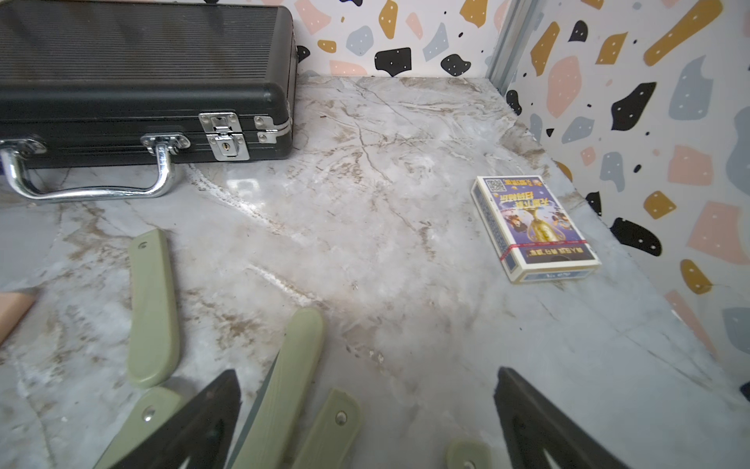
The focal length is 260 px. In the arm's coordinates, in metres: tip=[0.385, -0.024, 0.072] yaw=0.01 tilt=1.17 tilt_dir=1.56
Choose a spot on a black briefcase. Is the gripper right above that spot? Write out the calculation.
Black briefcase: at (131, 83)
Where the gripper would land: (365, 412)
Offset right in the picture: about -0.177 m
Offset up in the picture: about 0.176 m
Picture right, in the arm's axes = (cos(yaw), sin(yaw)) = (cos(0.01), sin(0.01)) = (1.000, 0.010)
Picture up, in the arm's axes = (-sin(yaw), cos(yaw)) = (-0.010, 1.000)
Move = offset right * picture right + offset up * picture up = -0.177 * (1.000, 0.010) + 0.176 * (-0.010, 1.000) = (-0.179, 0.174) m
Goal = tip + move = (0.385, -0.024) + (-0.179, 0.174) = (0.206, 0.150) m
Length of the move = sqrt((-0.179)^2 + 0.174^2) = 0.250 m
Lined up (within 0.02 m)? 0.250 >= 0.02, so no
